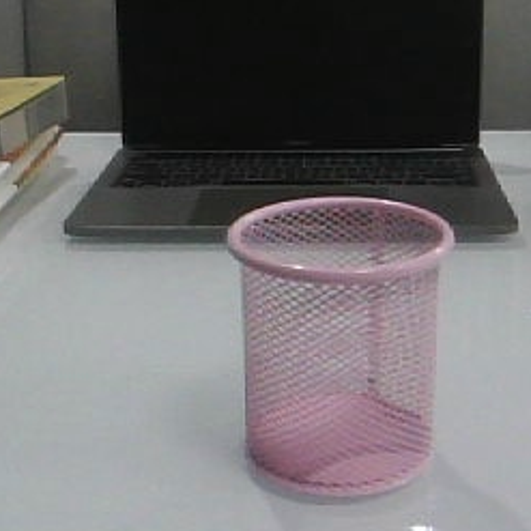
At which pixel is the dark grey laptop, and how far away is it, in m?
(276, 44), 0.869 m
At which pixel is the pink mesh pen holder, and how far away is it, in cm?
(342, 295), 38.5 cm
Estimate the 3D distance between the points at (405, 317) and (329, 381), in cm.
3.7
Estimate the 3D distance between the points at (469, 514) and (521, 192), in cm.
44.1
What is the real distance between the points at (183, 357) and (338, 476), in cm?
15.8
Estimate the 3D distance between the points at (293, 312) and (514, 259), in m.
0.316
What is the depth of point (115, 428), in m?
0.478
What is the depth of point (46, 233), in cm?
72.6
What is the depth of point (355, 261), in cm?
46.3
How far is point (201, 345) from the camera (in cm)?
56.2
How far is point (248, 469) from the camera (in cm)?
43.8
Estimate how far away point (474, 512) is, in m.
0.417
